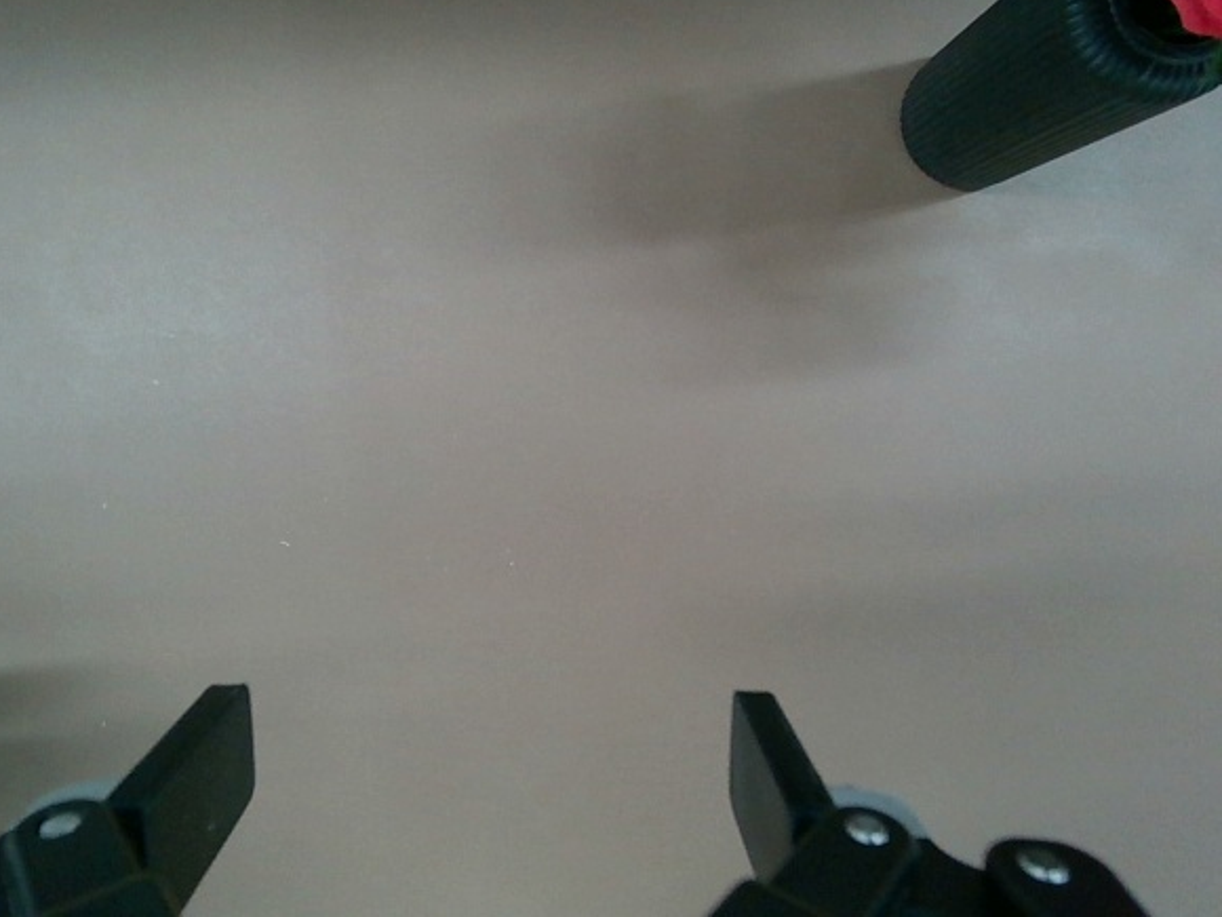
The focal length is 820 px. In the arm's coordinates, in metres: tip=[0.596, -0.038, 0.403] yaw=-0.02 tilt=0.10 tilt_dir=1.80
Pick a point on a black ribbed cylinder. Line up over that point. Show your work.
Black ribbed cylinder: pixel (1056, 68)
Where the gripper would land: (546, 486)
Gap right in the image ≈ 0.253 m
Gap up in the image ≈ 0.216 m
Image right, in the arm's axes = (cos(yaw), sin(yaw)) = (cos(-0.02), sin(-0.02)) = (1.000, -0.020)
Image up, in the arm's axes = (-sin(yaw), cos(yaw)) = (0.020, 1.000)
Move = gap right × image right + gap up × image up = 0.253 × (1.000, -0.020) + 0.216 × (0.020, 1.000) = (0.257, 0.211) m
Target = tip + move = (0.596, -0.038) + (0.257, 0.211) = (0.853, 0.173) m
Length of the move = √(0.257² + 0.211²) = 0.333 m
Lined up before moving (within 0.02 m)? 0.333 ≥ 0.02, so no
